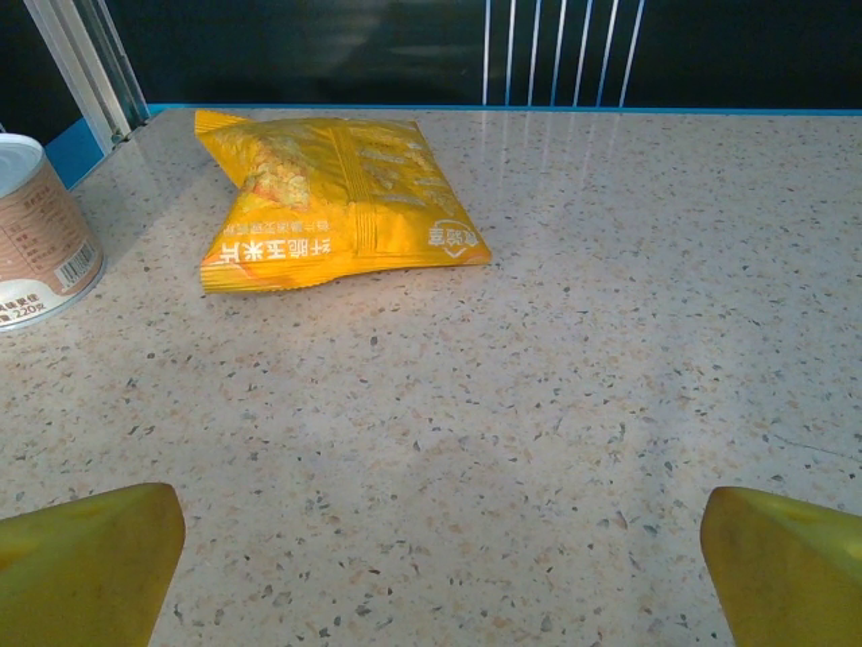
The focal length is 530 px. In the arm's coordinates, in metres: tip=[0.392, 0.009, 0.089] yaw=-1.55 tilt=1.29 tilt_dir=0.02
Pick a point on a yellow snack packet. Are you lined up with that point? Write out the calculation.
Yellow snack packet: pixel (342, 196)
Spot straight below the gripper: below the image
Gap right in the image ≈ -0.045 m
Gap up in the image ≈ 0.168 m
Image right, in the arm's axes = (cos(yaw), sin(yaw)) = (cos(-1.55), sin(-1.55)) = (0.021, -1.000)
Image up, in the arm's axes = (-sin(yaw), cos(yaw)) = (1.000, 0.021)
Move = gap right × image right + gap up × image up = -0.045 × (0.021, -1.000) + 0.168 × (1.000, 0.021) = (0.167, 0.049) m
New position = tip + move = (0.392, 0.009) + (0.167, 0.049) = (0.559, 0.058) m
Length of the move = √(0.167² + 0.049²) = 0.174 m
Lined up (within 0.02 m)? 0.174 ≥ 0.02, so no
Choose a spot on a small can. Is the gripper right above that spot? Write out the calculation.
Small can: pixel (51, 259)
Spot straight below the gripper: below the image
Gap right in the image ≈ -0.183 m
Gap up in the image ≈ 0.152 m
Image right, in the arm's axes = (cos(yaw), sin(yaw)) = (cos(-1.55), sin(-1.55)) = (0.021, -1.000)
Image up, in the arm's axes = (-sin(yaw), cos(yaw)) = (1.000, 0.021)
Move = gap right × image right + gap up × image up = -0.183 × (0.021, -1.000) + 0.152 × (1.000, 0.021) = (0.148, 0.186) m
New position = tip + move = (0.392, 0.009) + (0.148, 0.186) = (0.540, 0.195) m
Length of the move = √(0.148² + 0.186²) = 0.238 m
Lined up (within 0.02 m)? 0.238 ≥ 0.02, so no
